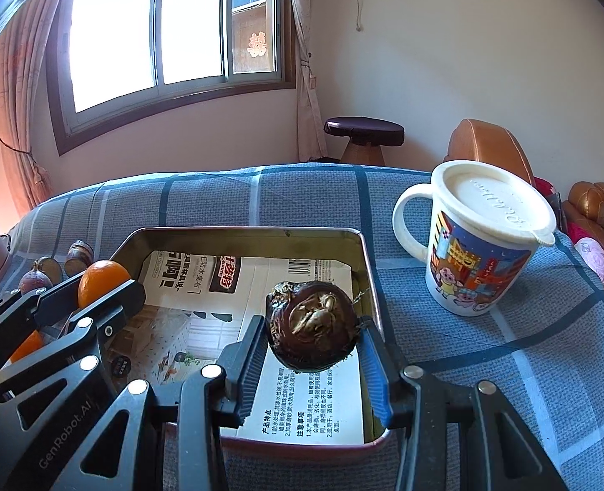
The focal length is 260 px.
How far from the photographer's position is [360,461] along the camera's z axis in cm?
9.7

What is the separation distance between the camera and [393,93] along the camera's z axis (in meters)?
1.809

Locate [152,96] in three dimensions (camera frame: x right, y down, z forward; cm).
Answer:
(-80.0, -80.1, 102.1)

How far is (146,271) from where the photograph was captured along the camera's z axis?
0.691 ft

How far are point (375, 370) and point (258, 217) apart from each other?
184 millimetres

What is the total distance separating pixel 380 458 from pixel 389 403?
0.243 feet

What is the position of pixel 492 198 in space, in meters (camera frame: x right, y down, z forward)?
(0.132, -0.034, 0.141)

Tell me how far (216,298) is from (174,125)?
136.5cm

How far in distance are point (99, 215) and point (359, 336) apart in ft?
1.088

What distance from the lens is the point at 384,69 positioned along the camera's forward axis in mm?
1726

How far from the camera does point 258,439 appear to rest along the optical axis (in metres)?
0.108

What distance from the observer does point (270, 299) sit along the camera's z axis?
0.117 meters

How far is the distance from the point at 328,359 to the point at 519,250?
0.128 metres

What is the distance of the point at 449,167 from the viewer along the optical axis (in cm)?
16.3

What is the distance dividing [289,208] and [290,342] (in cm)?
15.7

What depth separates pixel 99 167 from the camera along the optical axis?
885 millimetres

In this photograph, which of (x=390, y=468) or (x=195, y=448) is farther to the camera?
(x=390, y=468)

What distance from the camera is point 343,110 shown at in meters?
2.114

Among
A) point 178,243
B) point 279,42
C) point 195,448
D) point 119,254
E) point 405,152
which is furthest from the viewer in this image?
point 405,152

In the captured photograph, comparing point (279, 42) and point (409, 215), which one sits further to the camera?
point (279, 42)

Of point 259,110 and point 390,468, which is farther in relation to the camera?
point 259,110

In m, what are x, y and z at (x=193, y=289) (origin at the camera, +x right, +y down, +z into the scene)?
(-0.092, 0.037, 0.201)

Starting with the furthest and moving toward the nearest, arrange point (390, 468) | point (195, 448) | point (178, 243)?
point (178, 243) > point (390, 468) > point (195, 448)
